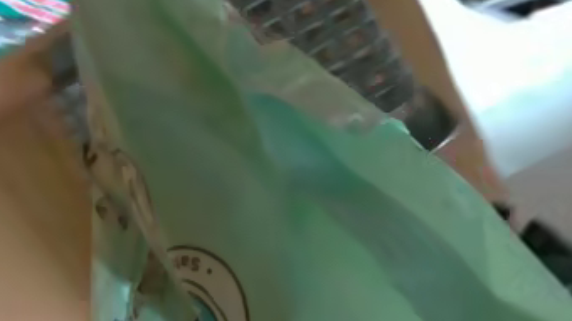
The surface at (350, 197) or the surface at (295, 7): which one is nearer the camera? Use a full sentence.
Of the surface at (350, 197) and the surface at (295, 7), nearest the camera position is the surface at (350, 197).
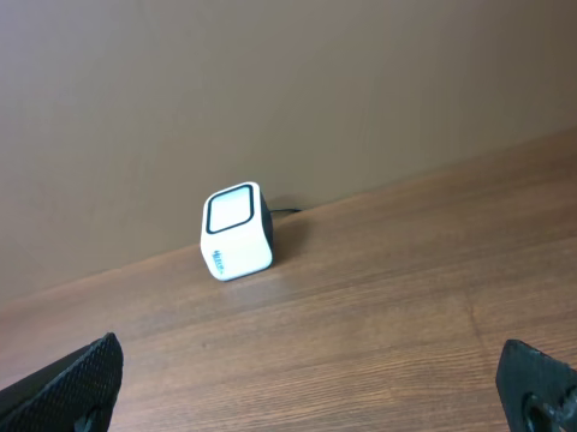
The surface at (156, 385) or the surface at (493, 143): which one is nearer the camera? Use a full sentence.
Of the surface at (156, 385) and the surface at (493, 143), nearest the camera position is the surface at (156, 385).
